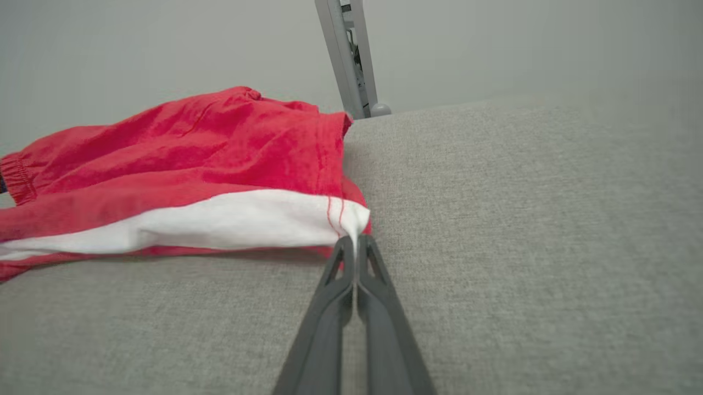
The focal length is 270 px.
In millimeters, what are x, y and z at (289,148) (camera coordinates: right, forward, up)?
(-35, 153, 40)

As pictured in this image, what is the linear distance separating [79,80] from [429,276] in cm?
77.9

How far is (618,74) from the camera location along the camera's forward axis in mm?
421

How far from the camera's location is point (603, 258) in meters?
0.106

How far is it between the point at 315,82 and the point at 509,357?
51.3cm

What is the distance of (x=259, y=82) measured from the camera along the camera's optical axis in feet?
1.642

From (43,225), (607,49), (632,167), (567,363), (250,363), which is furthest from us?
(607,49)

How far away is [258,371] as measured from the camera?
4.16 inches

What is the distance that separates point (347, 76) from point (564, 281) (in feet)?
1.578

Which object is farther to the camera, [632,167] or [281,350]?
[632,167]

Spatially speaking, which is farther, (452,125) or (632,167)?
(452,125)

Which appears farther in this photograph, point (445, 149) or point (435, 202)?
point (445, 149)

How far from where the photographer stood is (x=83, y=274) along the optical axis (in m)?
0.176

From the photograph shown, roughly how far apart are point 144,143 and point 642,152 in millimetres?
315

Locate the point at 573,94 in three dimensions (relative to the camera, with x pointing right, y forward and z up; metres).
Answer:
(0.173, 0.204, 0.097)

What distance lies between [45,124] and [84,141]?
27.84 inches

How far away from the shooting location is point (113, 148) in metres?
0.197

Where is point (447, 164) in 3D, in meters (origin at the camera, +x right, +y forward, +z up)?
(0.061, 0.170, 0.035)

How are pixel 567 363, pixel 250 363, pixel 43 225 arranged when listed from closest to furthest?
pixel 567 363 < pixel 250 363 < pixel 43 225

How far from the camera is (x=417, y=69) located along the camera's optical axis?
46.4 centimetres

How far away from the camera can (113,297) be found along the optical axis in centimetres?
15.3

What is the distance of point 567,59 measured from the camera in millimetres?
418

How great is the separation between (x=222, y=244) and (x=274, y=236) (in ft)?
0.114
